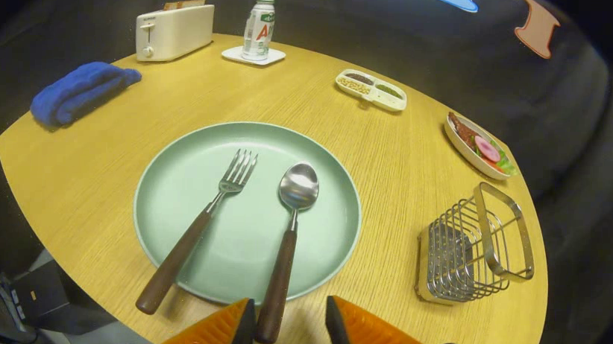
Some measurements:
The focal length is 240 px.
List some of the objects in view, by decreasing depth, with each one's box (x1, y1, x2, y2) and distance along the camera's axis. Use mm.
white divided dish: [335, 69, 407, 112]; 428 mm
fork with brown handle: [136, 149, 259, 314]; 251 mm
spoon with brown handle: [255, 162, 319, 344]; 235 mm
light green plate: [134, 122, 361, 305]; 197 mm

